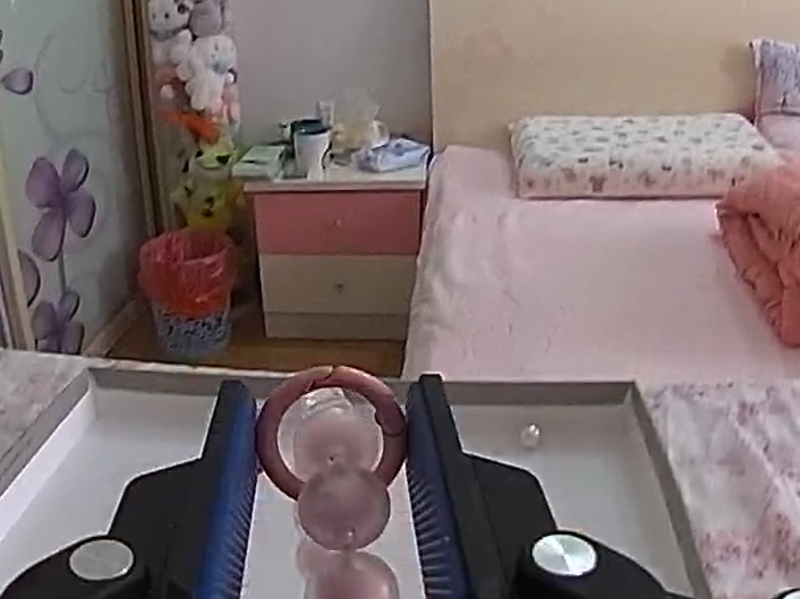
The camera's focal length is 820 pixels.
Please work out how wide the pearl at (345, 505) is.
1.4 cm.
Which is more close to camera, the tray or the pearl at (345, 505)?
The pearl.
